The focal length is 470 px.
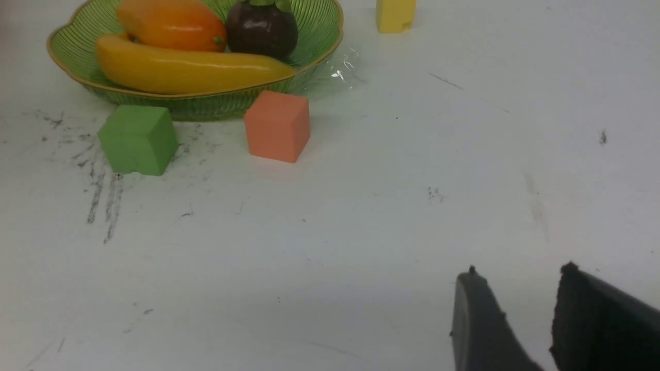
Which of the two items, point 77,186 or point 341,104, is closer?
point 77,186

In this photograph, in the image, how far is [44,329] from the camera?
0.24 meters

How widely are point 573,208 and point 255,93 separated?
236mm

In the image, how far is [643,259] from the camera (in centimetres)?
27.8

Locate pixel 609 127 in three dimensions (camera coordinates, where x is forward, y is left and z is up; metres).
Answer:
(0.373, -0.214, 0.053)

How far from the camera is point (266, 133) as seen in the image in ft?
1.07

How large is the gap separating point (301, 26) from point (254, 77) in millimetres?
136

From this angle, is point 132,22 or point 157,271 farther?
point 132,22

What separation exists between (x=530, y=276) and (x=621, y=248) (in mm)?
65

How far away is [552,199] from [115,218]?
28.6 cm

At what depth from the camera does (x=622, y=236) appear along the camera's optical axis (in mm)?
291

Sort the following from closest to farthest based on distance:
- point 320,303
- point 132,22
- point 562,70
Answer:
point 320,303, point 132,22, point 562,70

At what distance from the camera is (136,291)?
25.9 centimetres

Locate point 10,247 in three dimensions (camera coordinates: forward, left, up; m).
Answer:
(0.282, 0.199, -0.032)

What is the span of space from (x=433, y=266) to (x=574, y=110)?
0.706 feet

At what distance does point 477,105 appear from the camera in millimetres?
394

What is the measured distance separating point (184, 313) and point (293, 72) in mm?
206

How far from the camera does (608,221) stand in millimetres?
300

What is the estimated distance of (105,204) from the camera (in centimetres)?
30.9

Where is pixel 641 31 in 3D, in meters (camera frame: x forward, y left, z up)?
(0.501, -0.322, 0.175)

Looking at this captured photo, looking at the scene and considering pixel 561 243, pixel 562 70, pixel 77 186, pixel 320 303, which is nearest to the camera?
pixel 320 303

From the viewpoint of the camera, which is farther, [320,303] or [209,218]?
[209,218]

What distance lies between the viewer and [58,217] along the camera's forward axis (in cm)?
30.0
